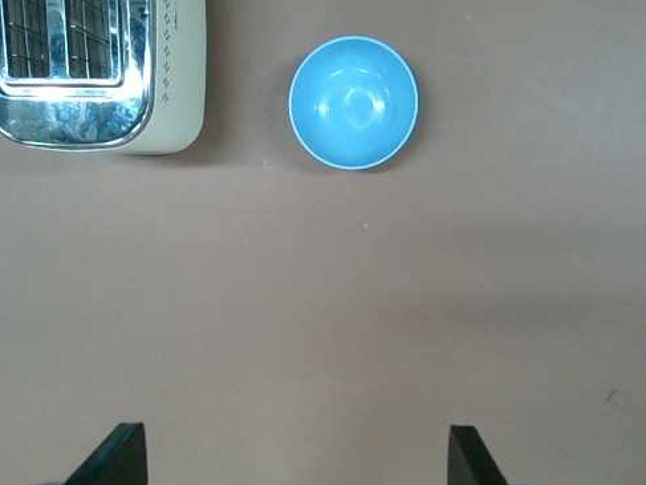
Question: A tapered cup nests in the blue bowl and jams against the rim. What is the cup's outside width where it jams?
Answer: about 124 mm

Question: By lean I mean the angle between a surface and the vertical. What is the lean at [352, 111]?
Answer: about 86°

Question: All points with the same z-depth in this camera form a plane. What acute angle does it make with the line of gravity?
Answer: about 82°

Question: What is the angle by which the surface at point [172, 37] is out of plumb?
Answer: about 1°

